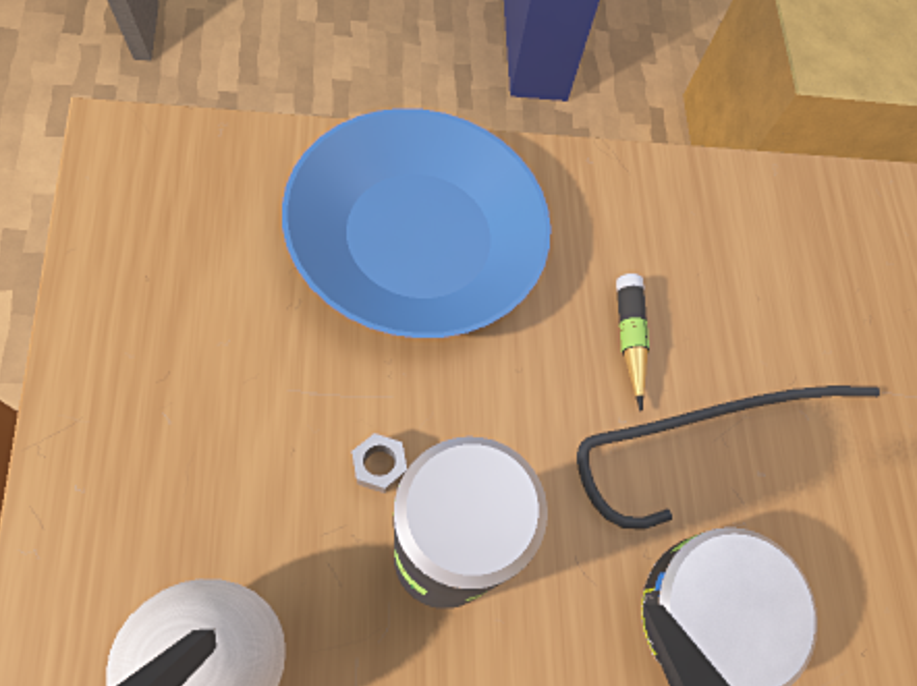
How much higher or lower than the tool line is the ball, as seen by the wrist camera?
0.068 m down
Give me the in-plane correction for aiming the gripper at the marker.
0.086 m to the right, then 0.067 m up
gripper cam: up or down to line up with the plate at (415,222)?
up
